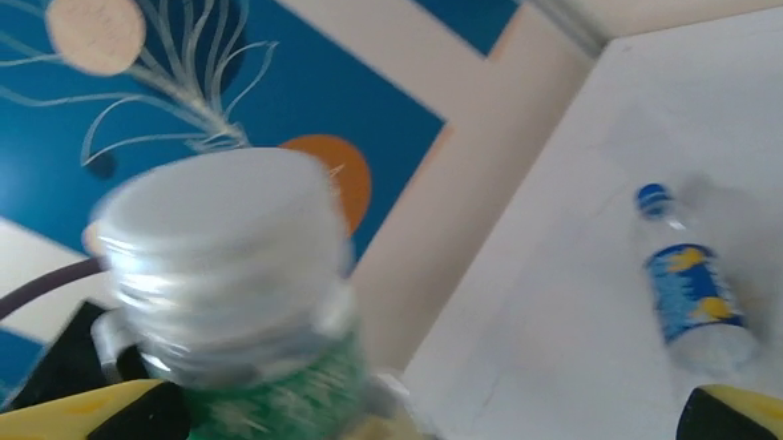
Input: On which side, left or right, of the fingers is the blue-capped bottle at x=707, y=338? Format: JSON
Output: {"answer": "right"}
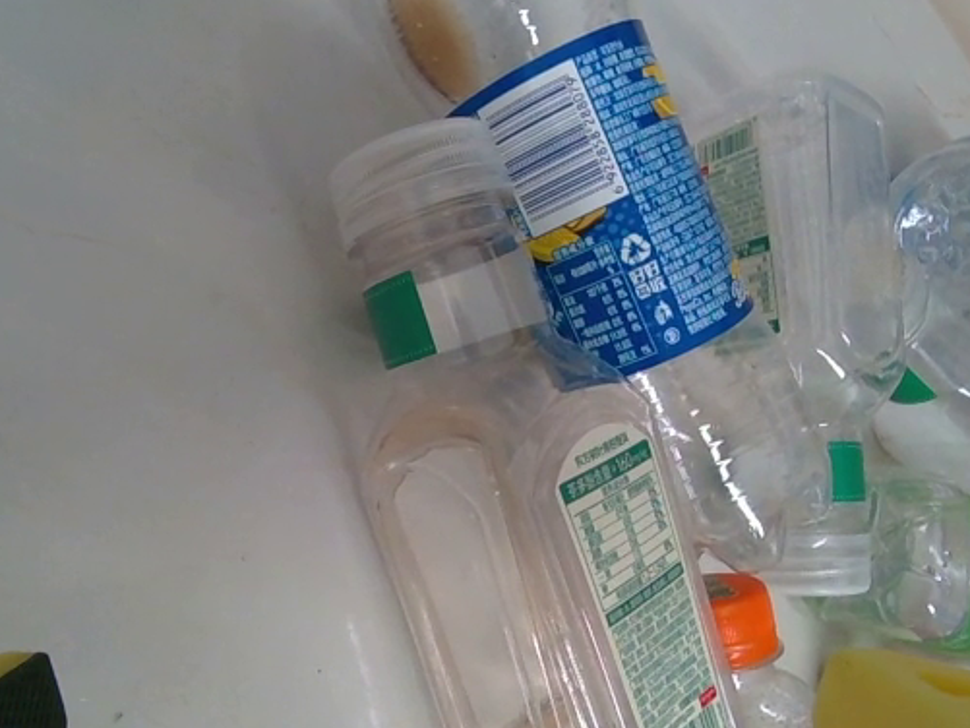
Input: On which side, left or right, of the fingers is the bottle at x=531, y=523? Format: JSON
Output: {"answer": "right"}
